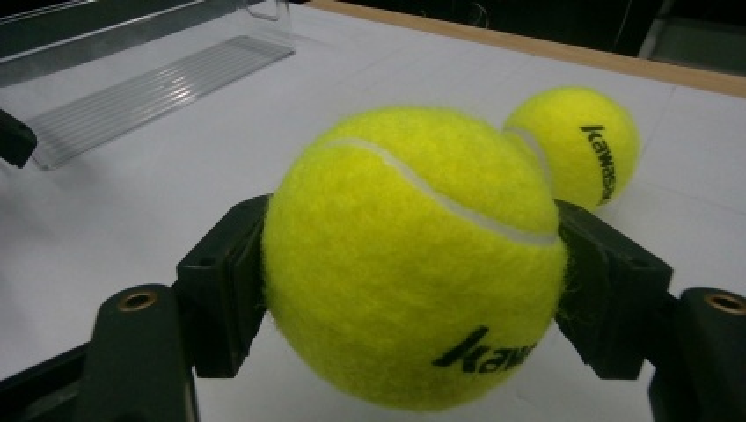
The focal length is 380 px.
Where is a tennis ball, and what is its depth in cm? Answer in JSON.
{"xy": [412, 248], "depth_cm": 5.0}
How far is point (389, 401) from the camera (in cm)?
6.3
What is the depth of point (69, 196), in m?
0.242
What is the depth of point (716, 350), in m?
0.052
